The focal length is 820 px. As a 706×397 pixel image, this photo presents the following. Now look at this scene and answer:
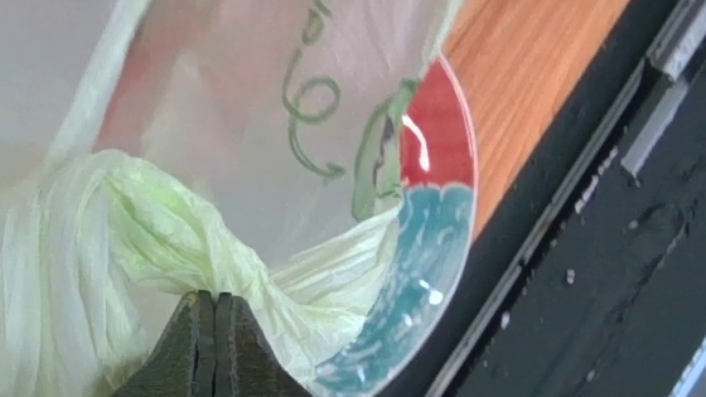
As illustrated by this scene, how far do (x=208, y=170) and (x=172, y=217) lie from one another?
110 mm

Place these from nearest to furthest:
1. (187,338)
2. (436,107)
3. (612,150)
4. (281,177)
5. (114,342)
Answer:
(187,338) → (114,342) → (281,177) → (436,107) → (612,150)

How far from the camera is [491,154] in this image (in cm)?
43.2

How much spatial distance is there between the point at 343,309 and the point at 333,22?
110 millimetres

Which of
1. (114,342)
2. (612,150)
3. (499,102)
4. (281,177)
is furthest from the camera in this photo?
(612,150)

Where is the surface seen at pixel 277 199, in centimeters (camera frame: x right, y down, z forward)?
(-2.2, 0.0, 23.9)

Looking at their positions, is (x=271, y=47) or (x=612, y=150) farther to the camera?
(x=612, y=150)

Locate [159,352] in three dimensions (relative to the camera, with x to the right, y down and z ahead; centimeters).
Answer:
(-2.7, 2.1, 11.1)

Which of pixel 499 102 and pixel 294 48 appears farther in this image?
pixel 499 102

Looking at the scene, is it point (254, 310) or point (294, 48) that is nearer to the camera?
point (254, 310)

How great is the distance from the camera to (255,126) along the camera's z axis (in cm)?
25.1

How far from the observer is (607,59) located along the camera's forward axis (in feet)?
1.525

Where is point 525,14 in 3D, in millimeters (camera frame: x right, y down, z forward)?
(84, -93, 433)

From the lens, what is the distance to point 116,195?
0.143 meters

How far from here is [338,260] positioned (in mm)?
171

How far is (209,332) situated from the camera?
12.2 centimetres

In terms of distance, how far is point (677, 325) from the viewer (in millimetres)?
487

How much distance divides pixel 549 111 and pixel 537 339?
0.120 meters

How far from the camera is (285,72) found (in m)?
0.251

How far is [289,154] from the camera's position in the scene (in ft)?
0.795

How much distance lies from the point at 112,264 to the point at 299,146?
0.105 m

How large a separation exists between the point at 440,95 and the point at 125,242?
0.863ft

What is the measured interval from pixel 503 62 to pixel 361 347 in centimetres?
16.0
